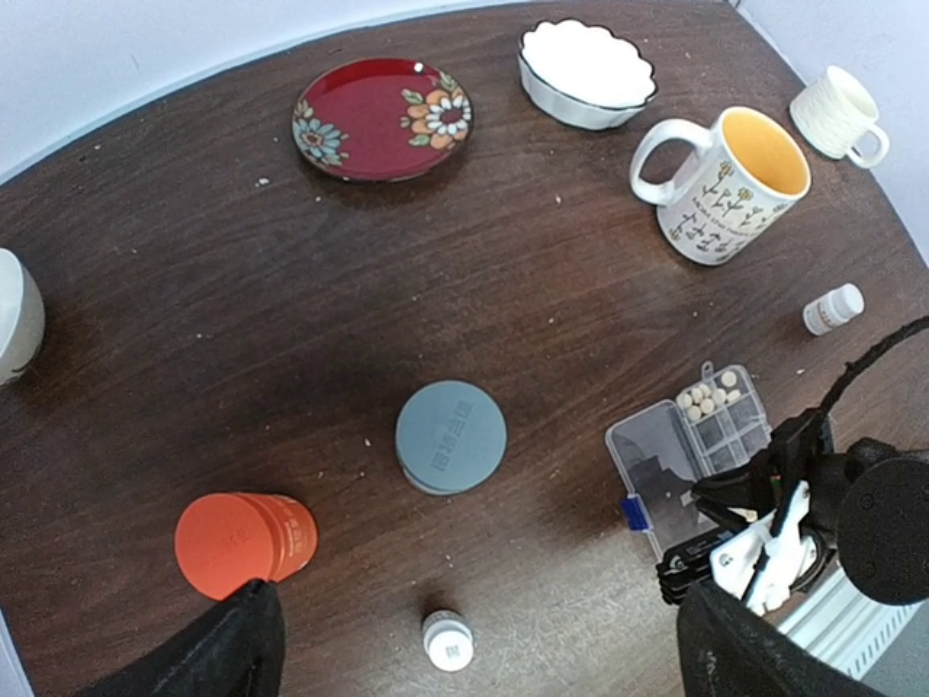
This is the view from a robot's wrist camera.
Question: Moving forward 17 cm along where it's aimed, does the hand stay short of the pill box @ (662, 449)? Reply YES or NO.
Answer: YES

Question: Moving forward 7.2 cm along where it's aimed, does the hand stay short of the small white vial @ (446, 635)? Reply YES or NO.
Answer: YES

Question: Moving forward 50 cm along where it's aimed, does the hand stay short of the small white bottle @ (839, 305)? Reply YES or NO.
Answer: NO

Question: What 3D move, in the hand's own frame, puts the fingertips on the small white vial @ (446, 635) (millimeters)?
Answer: Left: 20 mm; down: 156 mm; forward: 99 mm

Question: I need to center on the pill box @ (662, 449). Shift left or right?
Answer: Right

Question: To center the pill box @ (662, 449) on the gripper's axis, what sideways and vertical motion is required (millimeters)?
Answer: Right: 135 mm; down: 115 mm

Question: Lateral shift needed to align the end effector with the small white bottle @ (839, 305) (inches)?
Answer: Right: 12.7 in

